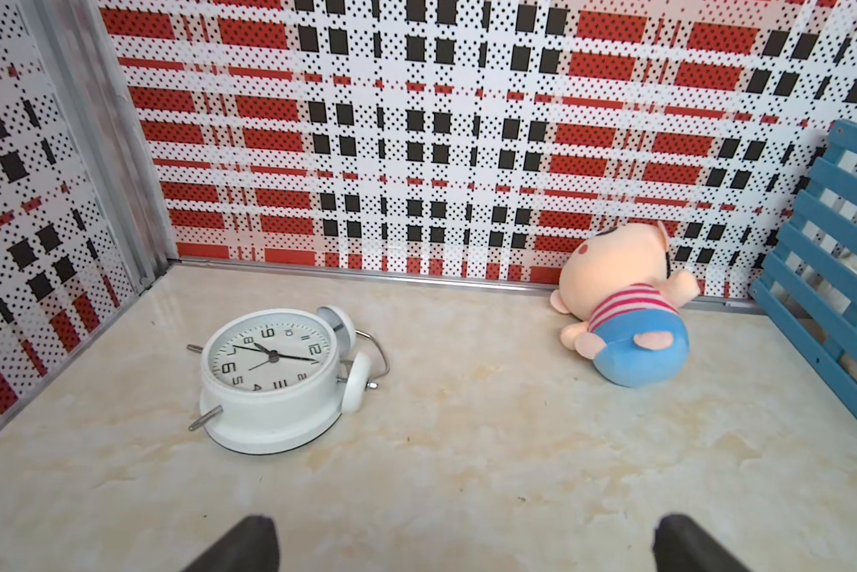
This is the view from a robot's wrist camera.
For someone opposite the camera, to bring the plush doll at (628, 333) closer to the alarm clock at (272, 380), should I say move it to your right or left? right
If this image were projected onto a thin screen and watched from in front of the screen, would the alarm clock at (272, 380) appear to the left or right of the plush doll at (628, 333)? left
